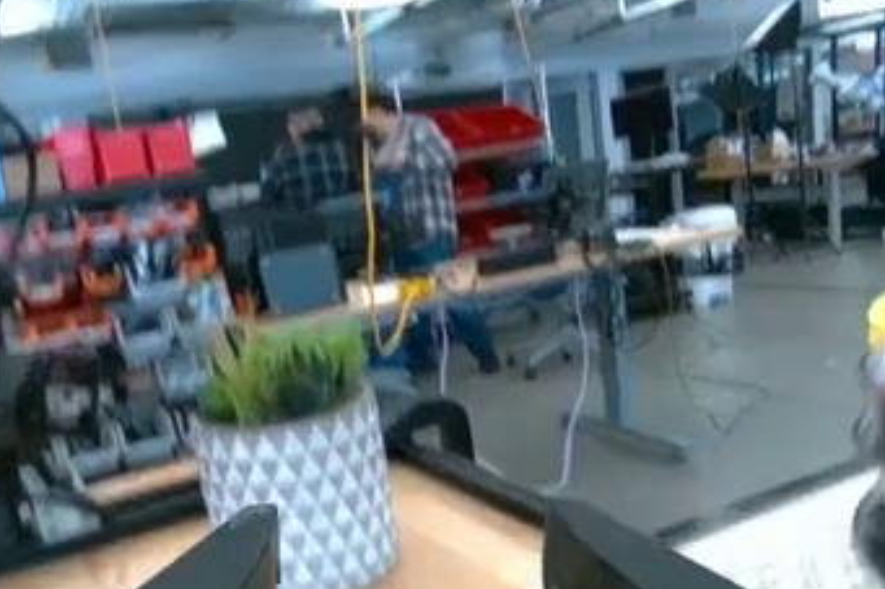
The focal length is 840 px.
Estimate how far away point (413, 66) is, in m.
4.978
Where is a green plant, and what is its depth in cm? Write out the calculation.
Position in the image: (286, 372)
Opposite edges: (207, 384), (364, 364)
Apparent span = √((364 - 207)² + (384 - 364)²) = 158 px
Physical span ≈ 10.8 cm
Distance from the camera = focal length × physical span / apparent span = 840 × 10.8 / 158 = 57.4 cm
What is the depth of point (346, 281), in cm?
247.6
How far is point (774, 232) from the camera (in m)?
5.353
